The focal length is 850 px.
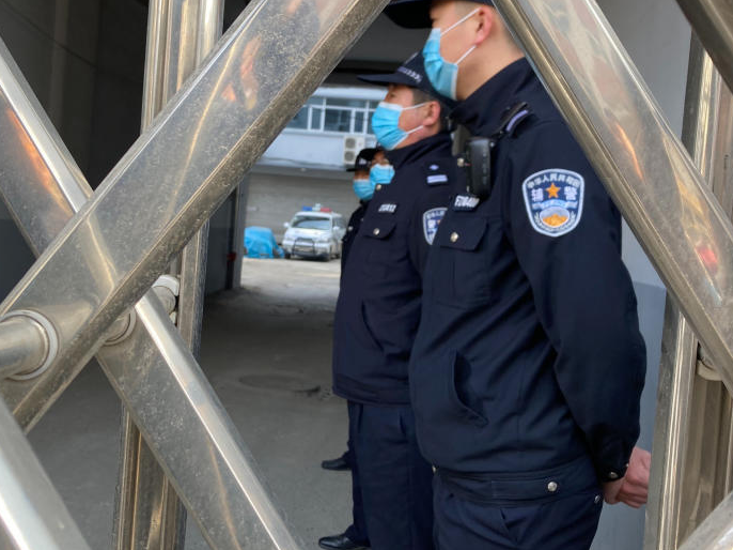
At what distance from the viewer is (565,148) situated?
1607 millimetres

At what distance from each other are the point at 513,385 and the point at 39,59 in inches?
283

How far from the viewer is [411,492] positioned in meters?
2.74

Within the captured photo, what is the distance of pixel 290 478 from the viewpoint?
446cm

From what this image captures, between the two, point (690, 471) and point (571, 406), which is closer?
point (690, 471)

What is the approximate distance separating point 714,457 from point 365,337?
1984mm

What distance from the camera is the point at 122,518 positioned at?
1.08 metres

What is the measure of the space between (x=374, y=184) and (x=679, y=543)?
3.66 m

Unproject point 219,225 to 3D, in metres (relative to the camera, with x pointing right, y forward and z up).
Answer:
(-2.30, 13.22, 0.78)

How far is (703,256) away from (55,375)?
0.56 metres

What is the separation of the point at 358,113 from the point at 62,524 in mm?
31837

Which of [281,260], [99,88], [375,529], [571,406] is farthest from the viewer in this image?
[281,260]

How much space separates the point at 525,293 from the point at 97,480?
3043 millimetres

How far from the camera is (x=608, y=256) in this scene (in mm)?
1572

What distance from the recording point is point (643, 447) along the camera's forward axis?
2.85 m

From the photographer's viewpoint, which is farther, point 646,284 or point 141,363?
point 646,284

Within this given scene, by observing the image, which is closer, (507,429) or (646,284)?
(507,429)

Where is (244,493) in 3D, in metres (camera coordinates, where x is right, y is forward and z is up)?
(-0.13, 0.88, -0.23)

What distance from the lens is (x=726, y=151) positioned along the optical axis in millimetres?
1075

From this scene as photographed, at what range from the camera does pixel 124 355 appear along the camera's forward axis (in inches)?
35.5

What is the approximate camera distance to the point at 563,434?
1.64 meters

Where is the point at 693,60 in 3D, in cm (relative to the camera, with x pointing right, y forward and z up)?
(41, 106, 27)

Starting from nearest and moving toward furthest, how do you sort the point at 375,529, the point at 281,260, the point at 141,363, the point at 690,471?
the point at 141,363 < the point at 690,471 < the point at 375,529 < the point at 281,260
